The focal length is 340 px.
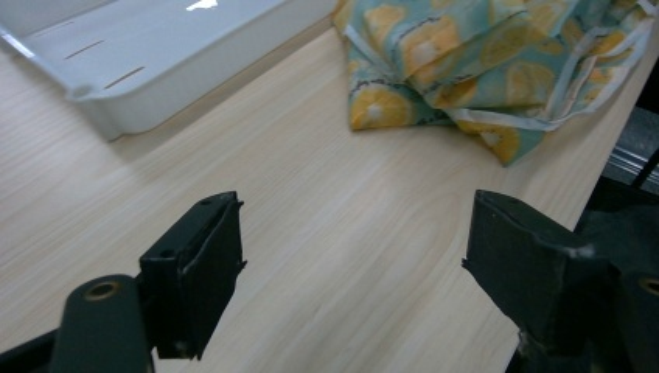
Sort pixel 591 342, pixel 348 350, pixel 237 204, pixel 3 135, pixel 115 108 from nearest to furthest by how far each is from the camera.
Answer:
pixel 591 342, pixel 237 204, pixel 348 350, pixel 115 108, pixel 3 135

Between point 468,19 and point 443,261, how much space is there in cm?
14.1

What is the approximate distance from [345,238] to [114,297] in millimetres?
135

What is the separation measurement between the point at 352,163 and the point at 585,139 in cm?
16.7

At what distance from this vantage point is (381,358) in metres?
0.153

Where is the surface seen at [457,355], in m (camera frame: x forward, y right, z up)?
(0.154, 0.059, -0.077)

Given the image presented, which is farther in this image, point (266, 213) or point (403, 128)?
point (403, 128)

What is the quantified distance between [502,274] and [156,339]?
3.19 inches

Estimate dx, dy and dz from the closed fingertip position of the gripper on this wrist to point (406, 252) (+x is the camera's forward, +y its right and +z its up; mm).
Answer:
(70, 32, -28)

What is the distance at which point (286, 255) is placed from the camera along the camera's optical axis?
0.595 feet

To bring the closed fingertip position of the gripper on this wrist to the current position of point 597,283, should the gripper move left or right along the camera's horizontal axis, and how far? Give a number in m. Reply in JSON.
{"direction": "right", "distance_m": 0.043}

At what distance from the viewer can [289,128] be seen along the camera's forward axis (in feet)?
0.782

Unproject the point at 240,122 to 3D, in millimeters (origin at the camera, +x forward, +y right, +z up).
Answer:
(241, -64, 46)

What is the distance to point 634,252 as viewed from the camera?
0.258 m

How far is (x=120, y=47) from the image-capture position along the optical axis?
0.956 ft

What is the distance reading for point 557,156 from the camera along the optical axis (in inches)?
8.91

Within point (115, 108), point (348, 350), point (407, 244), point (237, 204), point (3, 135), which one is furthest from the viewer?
point (3, 135)

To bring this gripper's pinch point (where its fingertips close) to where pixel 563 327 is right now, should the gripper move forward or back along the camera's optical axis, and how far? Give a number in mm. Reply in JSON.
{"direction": "back", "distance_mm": 45}

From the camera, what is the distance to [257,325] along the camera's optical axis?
16.0 centimetres

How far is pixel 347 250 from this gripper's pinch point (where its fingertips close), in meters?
0.075

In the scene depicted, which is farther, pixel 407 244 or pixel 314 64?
pixel 314 64

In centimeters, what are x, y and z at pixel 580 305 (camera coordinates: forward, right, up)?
(6.7, 5.0, -2.4)

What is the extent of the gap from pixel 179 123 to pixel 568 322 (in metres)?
0.242

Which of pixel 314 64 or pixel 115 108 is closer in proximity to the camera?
pixel 115 108

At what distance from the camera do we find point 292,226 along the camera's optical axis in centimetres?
19.2

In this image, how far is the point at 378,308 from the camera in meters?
0.166
